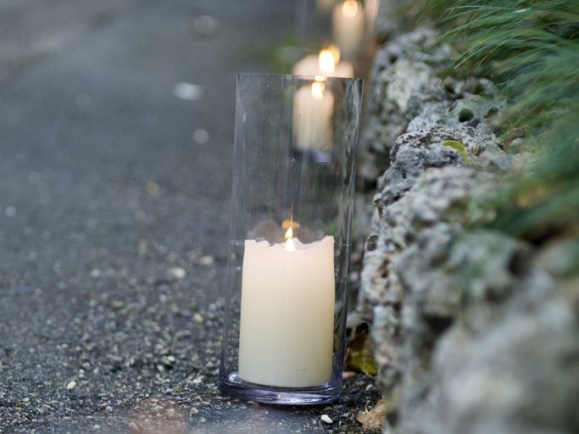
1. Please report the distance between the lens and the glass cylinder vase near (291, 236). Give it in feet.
4.5 ft
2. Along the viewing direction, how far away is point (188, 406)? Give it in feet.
4.5 ft
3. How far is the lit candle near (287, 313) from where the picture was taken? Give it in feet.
4.5 ft
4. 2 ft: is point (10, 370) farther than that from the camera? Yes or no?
yes
